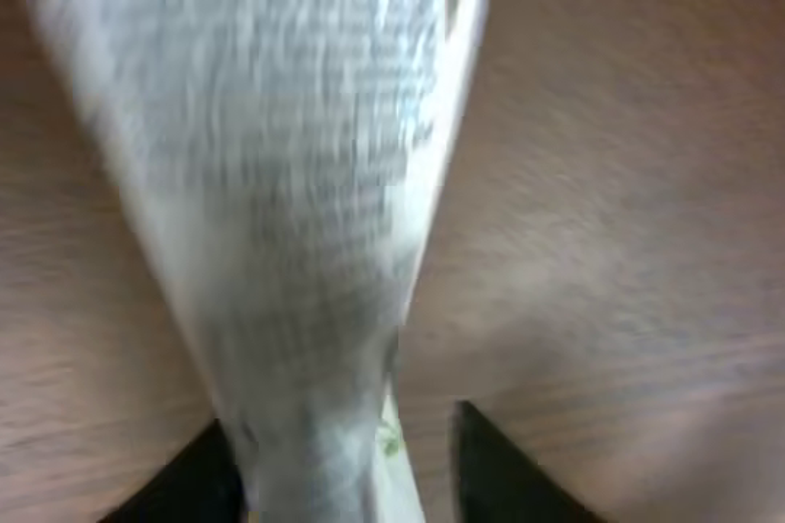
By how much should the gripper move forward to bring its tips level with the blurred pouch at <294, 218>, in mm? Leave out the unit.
9
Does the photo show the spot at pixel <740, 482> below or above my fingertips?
Below
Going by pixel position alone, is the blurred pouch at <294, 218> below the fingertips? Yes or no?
No
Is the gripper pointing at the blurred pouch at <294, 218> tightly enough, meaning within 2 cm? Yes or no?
No
